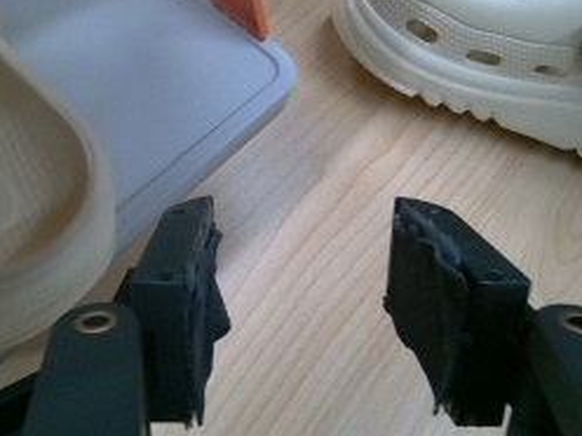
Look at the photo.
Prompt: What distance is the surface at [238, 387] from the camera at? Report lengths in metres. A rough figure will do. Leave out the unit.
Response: 0.20

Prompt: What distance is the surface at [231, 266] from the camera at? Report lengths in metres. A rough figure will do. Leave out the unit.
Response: 0.22

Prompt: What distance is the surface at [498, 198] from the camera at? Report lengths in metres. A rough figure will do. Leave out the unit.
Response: 0.30

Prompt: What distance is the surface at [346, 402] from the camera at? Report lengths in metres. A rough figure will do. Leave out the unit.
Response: 0.21

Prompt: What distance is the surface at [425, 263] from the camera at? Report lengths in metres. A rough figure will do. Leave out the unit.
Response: 0.09

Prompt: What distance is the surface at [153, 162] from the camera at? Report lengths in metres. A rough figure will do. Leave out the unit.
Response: 0.23

